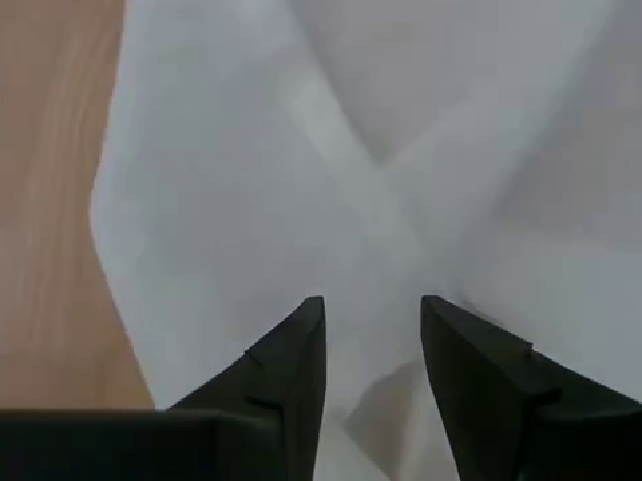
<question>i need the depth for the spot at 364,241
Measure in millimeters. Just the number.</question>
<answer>139</answer>
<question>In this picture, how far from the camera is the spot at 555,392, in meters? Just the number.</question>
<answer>0.059</answer>
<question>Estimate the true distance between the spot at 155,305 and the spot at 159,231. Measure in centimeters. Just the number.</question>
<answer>2.5</answer>
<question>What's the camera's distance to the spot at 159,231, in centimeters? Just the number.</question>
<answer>14.3</answer>
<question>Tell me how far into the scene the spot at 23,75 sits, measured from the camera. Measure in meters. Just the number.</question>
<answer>0.136</answer>
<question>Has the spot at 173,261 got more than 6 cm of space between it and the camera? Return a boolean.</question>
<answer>true</answer>
